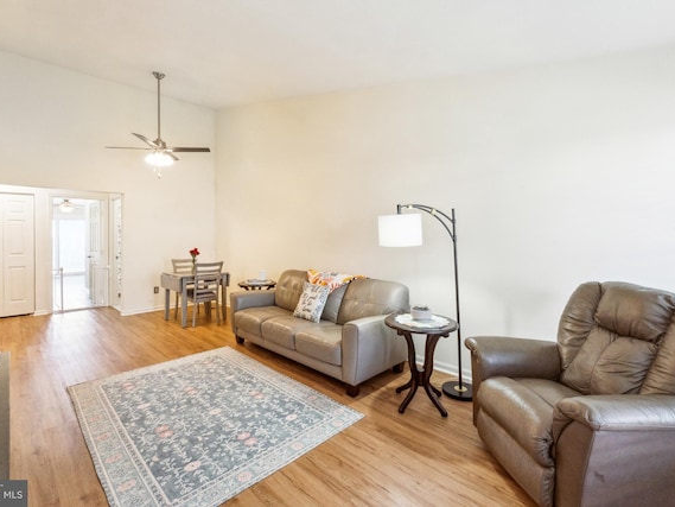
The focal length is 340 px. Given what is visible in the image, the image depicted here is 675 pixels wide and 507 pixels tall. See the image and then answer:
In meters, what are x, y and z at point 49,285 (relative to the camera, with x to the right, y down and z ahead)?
(-4.65, 0.52, 5.32)

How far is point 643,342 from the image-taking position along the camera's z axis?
6.48 ft

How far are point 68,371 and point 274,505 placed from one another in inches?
107

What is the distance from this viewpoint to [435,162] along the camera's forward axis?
339cm

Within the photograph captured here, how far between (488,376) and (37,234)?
647 cm

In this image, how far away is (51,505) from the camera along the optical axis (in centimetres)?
163

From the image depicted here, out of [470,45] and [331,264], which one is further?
[331,264]

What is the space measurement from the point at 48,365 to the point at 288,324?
8.03 ft

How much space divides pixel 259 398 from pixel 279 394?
0.17 metres

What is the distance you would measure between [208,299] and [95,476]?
10.8 ft

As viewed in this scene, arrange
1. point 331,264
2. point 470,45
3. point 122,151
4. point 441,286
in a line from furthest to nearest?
point 122,151
point 331,264
point 441,286
point 470,45

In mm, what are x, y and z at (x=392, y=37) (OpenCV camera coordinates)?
(445, -1783, 2831)

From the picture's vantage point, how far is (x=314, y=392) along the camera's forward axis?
2.88 metres

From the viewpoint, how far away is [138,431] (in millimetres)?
2247

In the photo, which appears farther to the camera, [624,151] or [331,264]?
[331,264]

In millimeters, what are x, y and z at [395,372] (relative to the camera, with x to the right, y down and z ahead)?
(564, 1164, 3366)

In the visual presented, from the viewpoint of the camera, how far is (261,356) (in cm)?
368

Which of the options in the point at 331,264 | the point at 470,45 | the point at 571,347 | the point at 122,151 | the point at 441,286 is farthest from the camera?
the point at 122,151

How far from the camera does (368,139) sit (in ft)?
12.8

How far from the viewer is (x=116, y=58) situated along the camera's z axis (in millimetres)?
4067

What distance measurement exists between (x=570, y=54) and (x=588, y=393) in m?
2.43

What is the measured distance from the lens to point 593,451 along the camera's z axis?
146 centimetres
